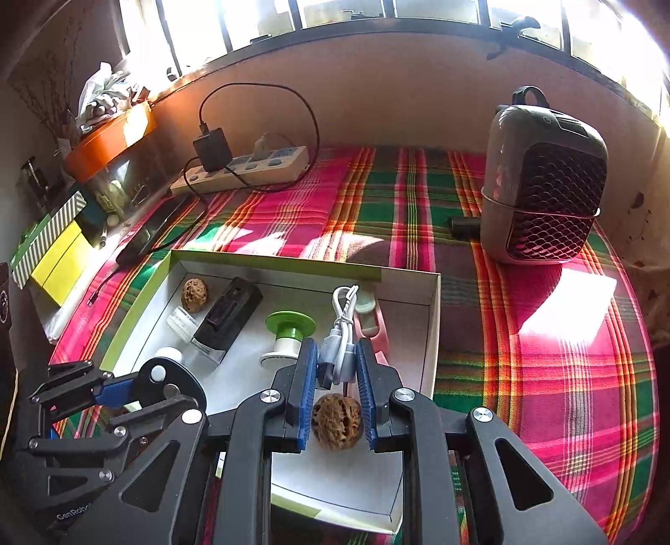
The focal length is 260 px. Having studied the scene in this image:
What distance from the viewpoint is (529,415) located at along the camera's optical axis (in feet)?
0.37

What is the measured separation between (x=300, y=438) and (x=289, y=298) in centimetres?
14.1

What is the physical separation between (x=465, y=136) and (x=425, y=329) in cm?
33.1

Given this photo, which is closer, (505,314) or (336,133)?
(505,314)

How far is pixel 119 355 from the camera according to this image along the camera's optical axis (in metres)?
0.16

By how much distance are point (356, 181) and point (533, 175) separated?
0.727 feet

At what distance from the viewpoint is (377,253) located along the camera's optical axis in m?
0.22

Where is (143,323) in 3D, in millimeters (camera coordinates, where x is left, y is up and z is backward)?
(178, -40, -190)

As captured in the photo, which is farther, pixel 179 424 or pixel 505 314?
pixel 505 314

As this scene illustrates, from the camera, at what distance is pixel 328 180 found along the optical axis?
320mm

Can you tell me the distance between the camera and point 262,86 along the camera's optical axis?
0.34m

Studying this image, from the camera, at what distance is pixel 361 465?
118 millimetres

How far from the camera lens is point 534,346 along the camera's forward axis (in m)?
0.14

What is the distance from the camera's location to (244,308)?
18.6cm

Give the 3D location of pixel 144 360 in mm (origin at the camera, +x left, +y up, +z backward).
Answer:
(173, -73, -181)

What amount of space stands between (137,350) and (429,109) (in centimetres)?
47.4

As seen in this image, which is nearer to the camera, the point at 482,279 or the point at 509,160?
the point at 509,160

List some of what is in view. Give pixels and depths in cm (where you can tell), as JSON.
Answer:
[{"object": "coiled white cable", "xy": [344, 329]}, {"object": "grey heater", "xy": [545, 184], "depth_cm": 12.0}, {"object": "white button", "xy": [159, 373], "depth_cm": 11.8}]
